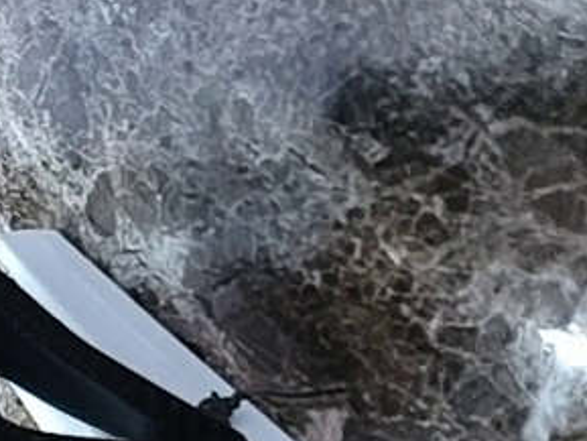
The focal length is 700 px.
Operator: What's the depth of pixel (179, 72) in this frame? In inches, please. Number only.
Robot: 5.2
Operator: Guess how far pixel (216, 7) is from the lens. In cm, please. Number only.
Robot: 12.1
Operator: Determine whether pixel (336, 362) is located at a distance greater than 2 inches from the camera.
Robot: Yes.
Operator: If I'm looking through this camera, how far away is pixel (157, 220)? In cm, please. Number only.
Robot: 14.5
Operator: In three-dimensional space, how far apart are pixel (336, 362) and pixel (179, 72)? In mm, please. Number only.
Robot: 64
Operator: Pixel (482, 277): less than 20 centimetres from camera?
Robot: Yes.
